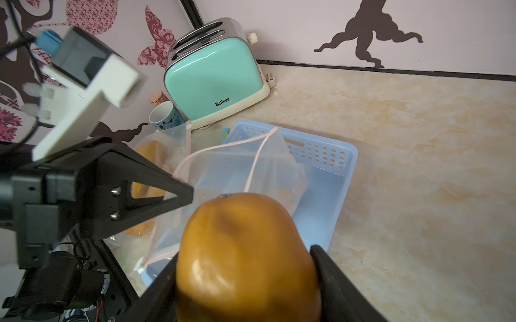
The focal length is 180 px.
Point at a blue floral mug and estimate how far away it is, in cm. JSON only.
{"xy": [172, 119], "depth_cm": 50.8}
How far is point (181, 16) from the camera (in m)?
0.67
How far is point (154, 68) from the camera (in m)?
0.65
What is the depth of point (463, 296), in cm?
23.3
